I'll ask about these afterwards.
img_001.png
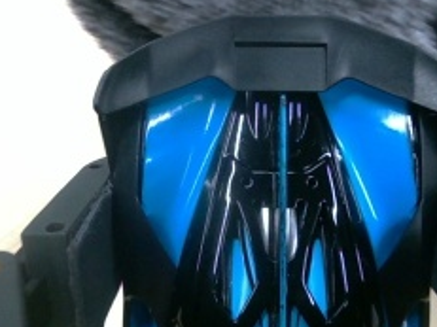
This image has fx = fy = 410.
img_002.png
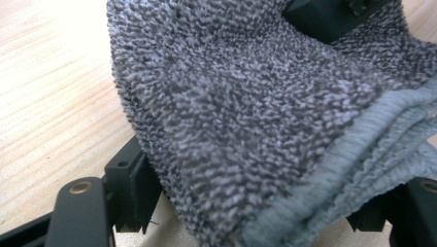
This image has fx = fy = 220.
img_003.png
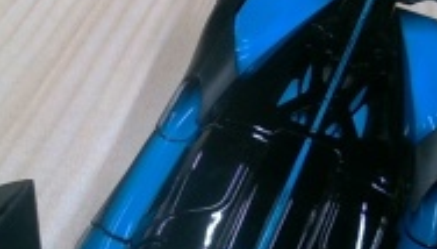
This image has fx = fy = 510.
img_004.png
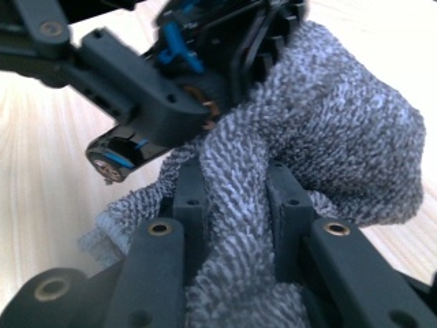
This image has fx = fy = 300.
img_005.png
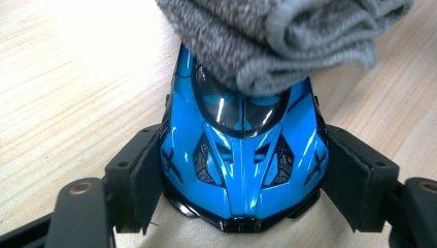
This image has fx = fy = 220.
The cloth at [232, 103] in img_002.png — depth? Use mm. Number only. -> 63
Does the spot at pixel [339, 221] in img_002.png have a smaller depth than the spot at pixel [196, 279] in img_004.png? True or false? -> False
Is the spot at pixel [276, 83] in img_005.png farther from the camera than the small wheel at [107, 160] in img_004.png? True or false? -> False
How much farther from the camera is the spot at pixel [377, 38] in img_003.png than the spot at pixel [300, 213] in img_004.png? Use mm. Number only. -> 40
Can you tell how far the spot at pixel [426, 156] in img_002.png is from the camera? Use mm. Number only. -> 61
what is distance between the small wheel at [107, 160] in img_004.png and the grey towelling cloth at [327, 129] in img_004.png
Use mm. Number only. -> 103
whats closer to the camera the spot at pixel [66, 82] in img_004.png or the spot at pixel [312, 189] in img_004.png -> spot at pixel [66, 82] in img_004.png
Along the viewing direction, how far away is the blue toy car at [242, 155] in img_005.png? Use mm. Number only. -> 77
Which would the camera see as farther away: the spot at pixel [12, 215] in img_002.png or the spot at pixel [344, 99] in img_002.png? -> spot at pixel [12, 215] in img_002.png
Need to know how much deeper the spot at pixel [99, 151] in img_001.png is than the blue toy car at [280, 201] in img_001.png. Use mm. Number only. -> 149
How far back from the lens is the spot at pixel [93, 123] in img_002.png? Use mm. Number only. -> 122
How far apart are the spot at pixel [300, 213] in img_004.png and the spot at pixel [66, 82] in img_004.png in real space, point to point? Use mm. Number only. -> 74
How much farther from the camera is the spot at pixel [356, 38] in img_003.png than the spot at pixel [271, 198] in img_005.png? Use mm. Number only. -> 40
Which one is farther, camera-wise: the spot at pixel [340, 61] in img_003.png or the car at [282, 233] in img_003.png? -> spot at pixel [340, 61] in img_003.png
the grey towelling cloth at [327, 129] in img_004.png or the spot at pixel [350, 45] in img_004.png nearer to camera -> grey towelling cloth at [327, 129] in img_004.png
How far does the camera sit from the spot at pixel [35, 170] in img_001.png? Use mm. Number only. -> 216
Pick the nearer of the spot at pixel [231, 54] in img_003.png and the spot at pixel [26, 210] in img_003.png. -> spot at pixel [26, 210] in img_003.png
